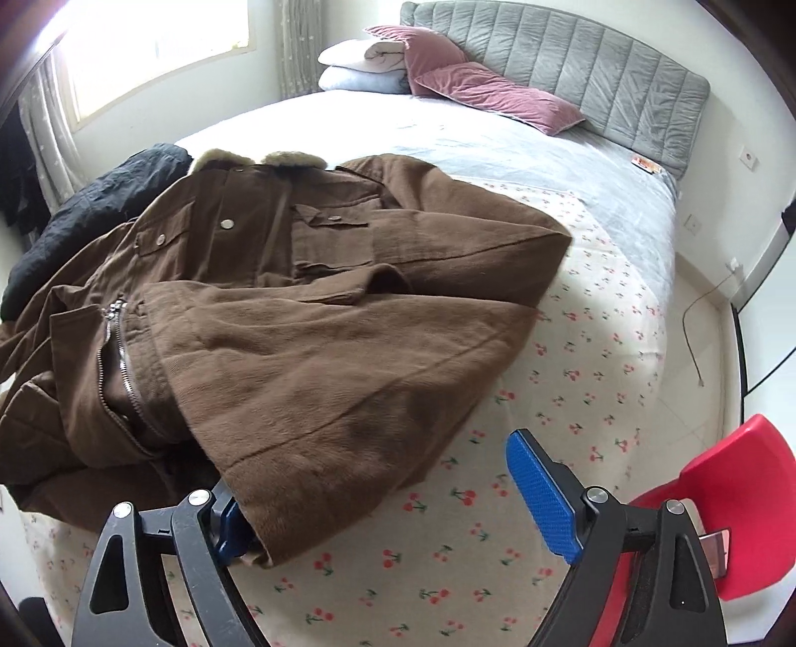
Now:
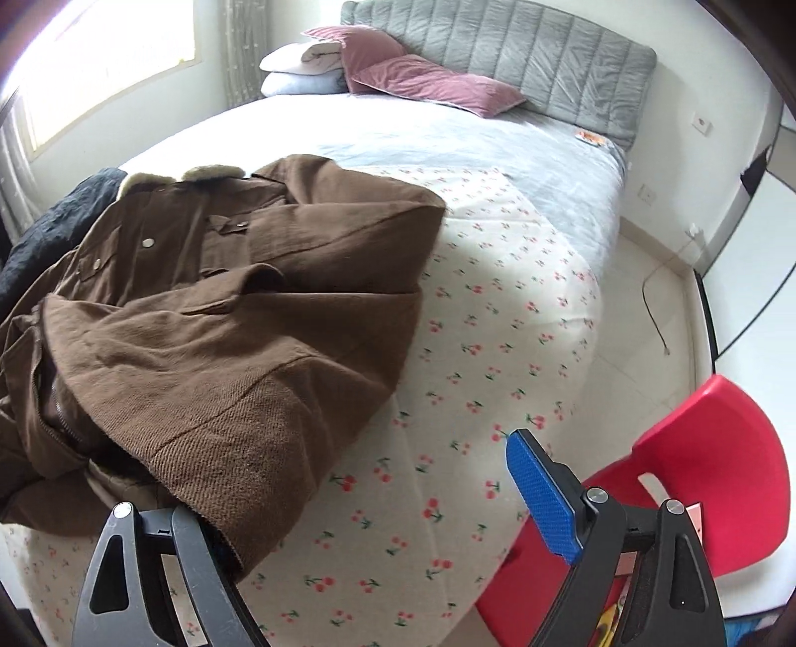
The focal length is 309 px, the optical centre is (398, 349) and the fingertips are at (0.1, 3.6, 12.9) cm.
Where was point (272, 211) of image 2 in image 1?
[392, 213]
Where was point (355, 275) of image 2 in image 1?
[491, 292]
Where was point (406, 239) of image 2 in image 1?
[539, 264]
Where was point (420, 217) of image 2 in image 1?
[552, 244]
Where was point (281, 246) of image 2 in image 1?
[411, 252]
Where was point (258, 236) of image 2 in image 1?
[382, 237]
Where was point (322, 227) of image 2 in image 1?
[452, 238]
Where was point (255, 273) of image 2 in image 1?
[379, 272]
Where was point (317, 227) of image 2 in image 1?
[447, 237]
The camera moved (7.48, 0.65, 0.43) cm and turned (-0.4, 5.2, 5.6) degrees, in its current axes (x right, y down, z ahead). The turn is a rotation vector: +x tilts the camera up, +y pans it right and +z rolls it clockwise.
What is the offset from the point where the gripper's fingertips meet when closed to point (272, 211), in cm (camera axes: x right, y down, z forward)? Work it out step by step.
Same point in image 1: (392, 213)
Lens distortion: too large to triangulate
Depth by eye ≈ 24.3 cm
Right of the camera ≈ -11.5 cm
Down from the camera ≈ -12.5 cm
Offset = (right, down, depth) - fingertips = (-11.5, -12.5, 24.3) - (0.1, 3.6, 12.9) = (-11.6, -16.1, 11.4) cm
Between the fingers? no
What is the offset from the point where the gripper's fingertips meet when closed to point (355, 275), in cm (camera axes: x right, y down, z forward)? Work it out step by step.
Same point in image 1: (491, 292)
Lens distortion: small
With the camera's turn undone = (491, 292) rotated by (0.4, -5.2, -5.6) degrees = (455, 284)
Disparity in x = 455 - 355 = 100 px
Pixels from centre = 455 - 398 = 57 px
Depth = (focal length · move right - pixels from centre · move ahead) / disparity = (309 · 7.48 - 57 · 0.43) / 100 = (2311.32 - 24.51) / 100 = 2286.81 / 100 = 22.9 cm
Right of the camera = (x - centre x) · depth / focal length = (355 - 398) · 22.9 / 309 = -3.2 cm
Down from the camera = (y - centre y) · depth / focal length = (275 - 349) · 22.9 / 309 = -5.5 cm
Offset = (right, down, depth) - fingertips = (-3.2, -5.5, 22.9) - (0.1, 3.6, 12.9) = (-3.3, -9.1, 10.0) cm
Between the fingers? no
